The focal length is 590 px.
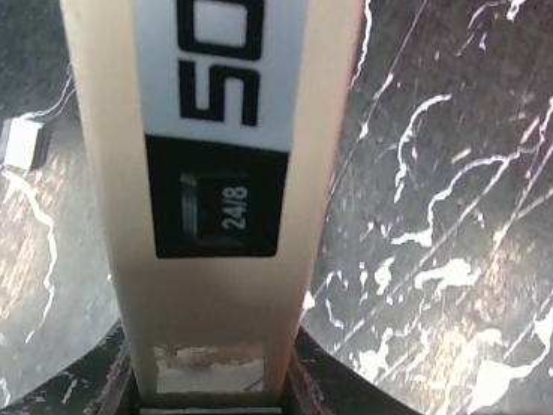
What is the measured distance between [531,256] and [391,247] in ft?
0.167

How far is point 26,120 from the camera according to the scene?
207 millimetres

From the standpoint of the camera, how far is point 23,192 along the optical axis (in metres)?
0.212

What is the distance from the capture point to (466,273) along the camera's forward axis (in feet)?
0.734

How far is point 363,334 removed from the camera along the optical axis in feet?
0.747

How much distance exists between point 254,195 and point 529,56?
0.172m

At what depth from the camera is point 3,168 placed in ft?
0.690

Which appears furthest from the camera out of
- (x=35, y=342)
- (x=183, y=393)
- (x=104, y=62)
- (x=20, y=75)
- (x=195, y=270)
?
(x=35, y=342)

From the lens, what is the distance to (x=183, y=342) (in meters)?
0.089

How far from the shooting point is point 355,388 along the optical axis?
90 millimetres

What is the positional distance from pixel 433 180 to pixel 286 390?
0.455ft

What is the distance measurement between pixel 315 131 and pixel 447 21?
0.527 feet

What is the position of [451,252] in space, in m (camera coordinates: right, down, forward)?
(0.064, 0.017, 0.222)

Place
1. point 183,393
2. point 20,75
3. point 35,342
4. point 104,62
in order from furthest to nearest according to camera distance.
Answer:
point 35,342 > point 20,75 > point 183,393 > point 104,62

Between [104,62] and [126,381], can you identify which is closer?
[104,62]

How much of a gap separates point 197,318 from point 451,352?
6.70 inches

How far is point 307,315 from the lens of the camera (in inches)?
8.88

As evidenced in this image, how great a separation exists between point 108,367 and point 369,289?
0.471ft

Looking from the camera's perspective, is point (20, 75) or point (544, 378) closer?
point (20, 75)

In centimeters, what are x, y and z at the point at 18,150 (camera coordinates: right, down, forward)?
(-9.4, -2.1, 20.7)

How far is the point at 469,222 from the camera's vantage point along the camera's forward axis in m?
0.220

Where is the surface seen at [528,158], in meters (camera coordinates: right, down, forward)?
(0.088, -0.017, 0.216)
